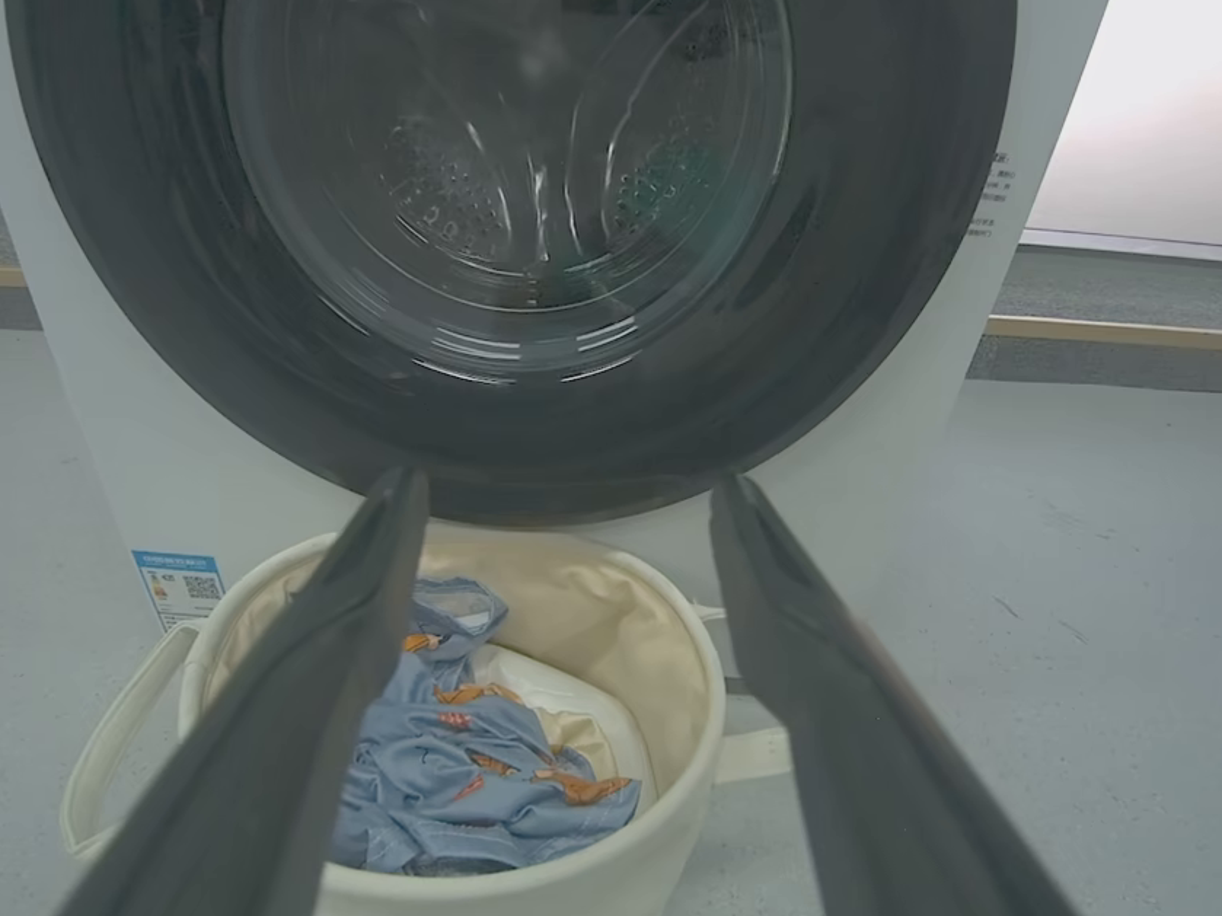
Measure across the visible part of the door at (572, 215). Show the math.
Physical span ≈ 46.0 cm
Edges: (64, 215), (969, 215)
Apparent span = 969 − 64 = 905 px
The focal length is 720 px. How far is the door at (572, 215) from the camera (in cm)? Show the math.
Depth = focal length × physical span / apparent span = 720 × 46.0 / 905 = 36.6 cm
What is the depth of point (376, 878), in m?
0.310
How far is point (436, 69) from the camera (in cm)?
40.4
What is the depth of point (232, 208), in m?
0.406
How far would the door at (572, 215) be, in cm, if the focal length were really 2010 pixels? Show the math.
Depth = focal length × physical span / apparent span = 2010 × 46.0 / 905 = 102.2 cm
